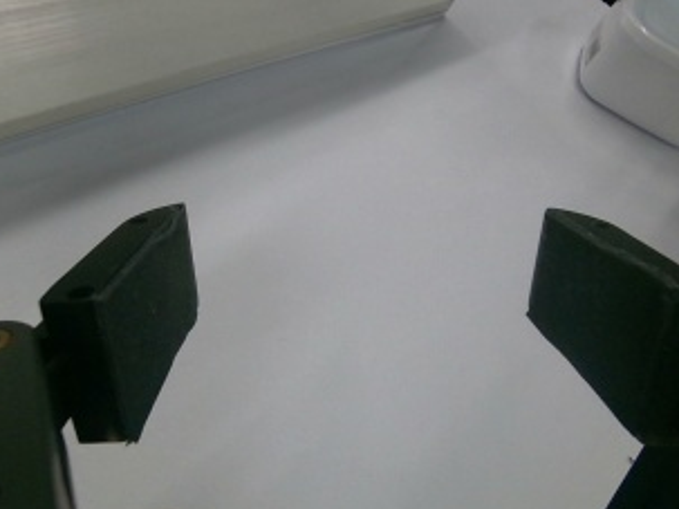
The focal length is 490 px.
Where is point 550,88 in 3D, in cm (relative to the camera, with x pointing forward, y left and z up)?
(39.2, -17.0, 13.4)

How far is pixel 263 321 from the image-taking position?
0.22 metres

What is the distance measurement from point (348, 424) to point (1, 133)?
0.20m

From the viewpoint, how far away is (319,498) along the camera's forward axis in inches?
7.38

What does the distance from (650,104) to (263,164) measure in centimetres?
31.5

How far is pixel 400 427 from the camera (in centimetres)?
21.2

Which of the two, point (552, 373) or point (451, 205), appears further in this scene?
point (451, 205)

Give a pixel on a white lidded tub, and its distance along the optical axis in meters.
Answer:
(675, 66), 0.351 meters

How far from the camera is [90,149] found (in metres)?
0.23

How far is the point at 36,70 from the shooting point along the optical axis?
230mm

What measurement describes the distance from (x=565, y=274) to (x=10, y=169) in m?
0.23

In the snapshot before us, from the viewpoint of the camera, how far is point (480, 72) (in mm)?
372

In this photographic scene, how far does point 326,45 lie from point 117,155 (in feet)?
0.52

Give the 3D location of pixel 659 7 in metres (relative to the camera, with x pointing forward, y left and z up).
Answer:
(0.373, -0.246, 0.189)

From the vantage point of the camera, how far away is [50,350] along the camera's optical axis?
0.07 metres

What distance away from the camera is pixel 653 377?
0.245ft

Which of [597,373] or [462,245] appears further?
[462,245]
